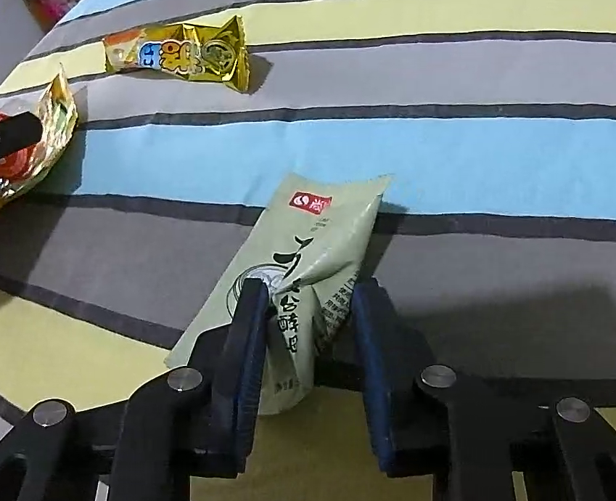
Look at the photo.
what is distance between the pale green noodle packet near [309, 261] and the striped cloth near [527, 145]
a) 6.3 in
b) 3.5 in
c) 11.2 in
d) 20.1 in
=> b
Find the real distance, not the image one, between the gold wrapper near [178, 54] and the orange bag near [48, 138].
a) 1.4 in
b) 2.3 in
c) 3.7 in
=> c
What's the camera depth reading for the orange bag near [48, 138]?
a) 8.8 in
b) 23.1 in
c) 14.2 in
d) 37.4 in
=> a
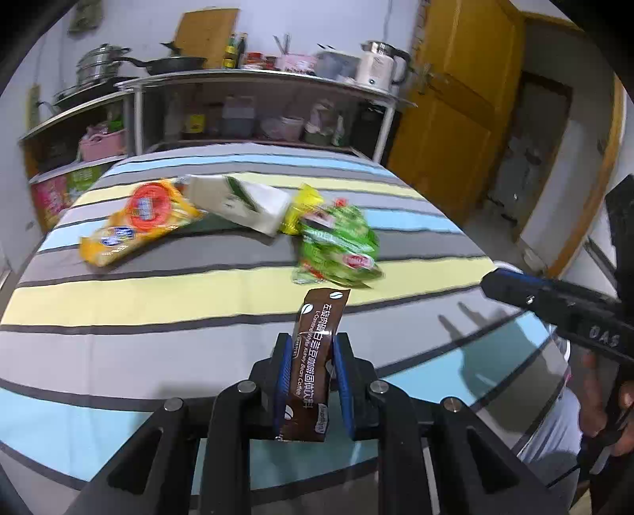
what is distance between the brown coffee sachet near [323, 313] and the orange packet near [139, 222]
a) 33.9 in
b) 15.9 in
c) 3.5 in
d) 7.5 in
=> d
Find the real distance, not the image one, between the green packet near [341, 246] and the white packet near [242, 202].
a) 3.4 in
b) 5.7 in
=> a
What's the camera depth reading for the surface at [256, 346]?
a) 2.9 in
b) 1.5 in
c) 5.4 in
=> c
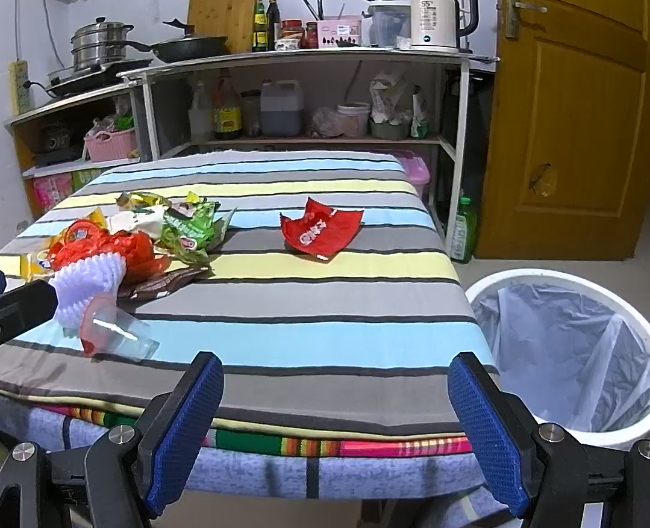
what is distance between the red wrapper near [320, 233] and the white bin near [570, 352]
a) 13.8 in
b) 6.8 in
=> a
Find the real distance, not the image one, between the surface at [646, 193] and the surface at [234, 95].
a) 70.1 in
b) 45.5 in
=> a
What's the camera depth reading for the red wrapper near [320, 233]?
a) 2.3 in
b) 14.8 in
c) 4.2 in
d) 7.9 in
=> b
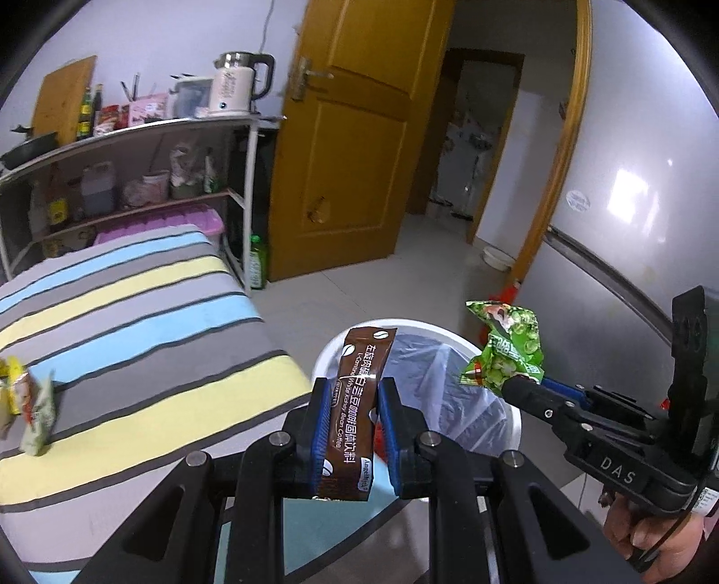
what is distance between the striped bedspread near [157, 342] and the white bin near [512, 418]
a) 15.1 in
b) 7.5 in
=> a
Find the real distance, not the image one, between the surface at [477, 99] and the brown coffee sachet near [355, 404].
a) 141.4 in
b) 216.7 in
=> a
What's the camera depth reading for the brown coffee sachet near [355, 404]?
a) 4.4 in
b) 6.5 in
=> a
